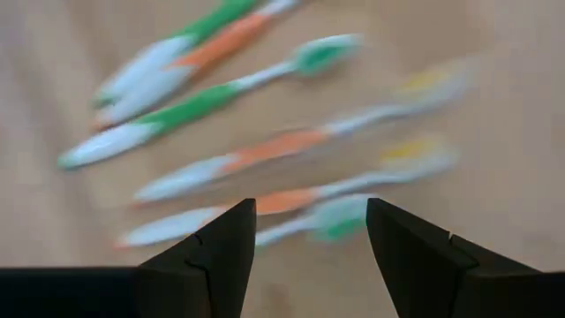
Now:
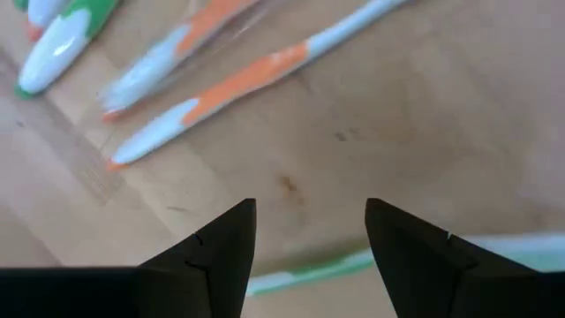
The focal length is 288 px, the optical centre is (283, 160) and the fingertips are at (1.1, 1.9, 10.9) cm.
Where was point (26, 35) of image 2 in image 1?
[87, 126]
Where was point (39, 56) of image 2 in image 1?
[93, 144]
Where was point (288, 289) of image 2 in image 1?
out of view
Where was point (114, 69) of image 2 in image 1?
[154, 169]
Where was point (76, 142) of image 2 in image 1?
[94, 213]
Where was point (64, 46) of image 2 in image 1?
[110, 143]
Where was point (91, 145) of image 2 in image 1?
[105, 221]
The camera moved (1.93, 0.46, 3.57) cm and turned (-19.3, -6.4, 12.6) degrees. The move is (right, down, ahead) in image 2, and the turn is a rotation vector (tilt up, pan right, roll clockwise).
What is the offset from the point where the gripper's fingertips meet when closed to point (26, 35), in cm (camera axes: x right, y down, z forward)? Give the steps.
In image 1: (87, 126)
Lens distortion: small
Without the rotation = (87, 126) rotated by (19.3, 6.4, -12.6) degrees = (106, 69)
Shift in x = 106 - 26 = 80 px
Pixels from centre = 106 - 283 = -177 px
Depth = (focal length · move right - pixels from centre · move ahead) / shift = (288 · 1.93 - (-177) · 3.57) / 80 = (555.84 - (-631.89)) / 80 = 1187.73 / 80 = 14.8 cm
Right of the camera ≈ -13.4 cm
Down from the camera ≈ -6.5 cm
From the fingertips = (right, down, depth) - fingertips = (-13.4, -6.5, 14.8) - (1.1, 1.9, 10.9) = (-14.5, -8.4, 3.9) cm
Is that point where the fingertips would close? no
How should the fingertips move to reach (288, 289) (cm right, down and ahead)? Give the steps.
In image 1: out of view, so can't triangulate
Depth by eye ≈ 14.7 cm
Right of the camera = (x - centre x) · depth / focal length = (288 - 283) · 14.7 / 288 = 0.3 cm
Down from the camera = (y - centre y) · depth / focal length = (289 - 160) · 14.7 / 288 = 6.6 cm
From the fingertips = (right, down, depth) - fingertips = (0.3, 6.6, 14.7) - (1.1, 1.9, 10.9) = (-0.8, 4.7, 3.8) cm
Is that point where the fingertips would close? no
